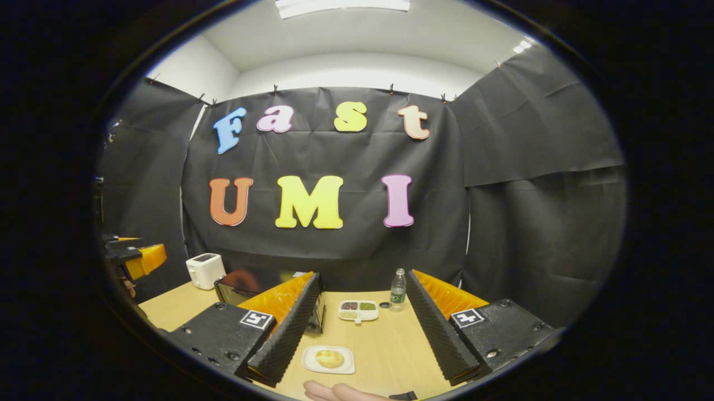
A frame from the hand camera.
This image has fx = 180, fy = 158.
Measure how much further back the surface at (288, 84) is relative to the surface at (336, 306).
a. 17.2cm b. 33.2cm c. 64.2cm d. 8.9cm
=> b. 33.2cm
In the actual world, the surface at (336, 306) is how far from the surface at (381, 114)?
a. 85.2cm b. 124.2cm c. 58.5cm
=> b. 124.2cm
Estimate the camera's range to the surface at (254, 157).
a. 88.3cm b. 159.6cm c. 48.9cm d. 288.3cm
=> a. 88.3cm
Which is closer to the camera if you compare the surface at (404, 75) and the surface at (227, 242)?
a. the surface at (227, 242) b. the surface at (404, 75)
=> a. the surface at (227, 242)
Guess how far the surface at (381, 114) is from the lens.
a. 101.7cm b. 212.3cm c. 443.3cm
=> a. 101.7cm
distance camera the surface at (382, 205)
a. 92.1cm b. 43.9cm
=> a. 92.1cm
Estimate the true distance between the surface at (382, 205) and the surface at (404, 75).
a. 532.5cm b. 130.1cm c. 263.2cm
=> b. 130.1cm
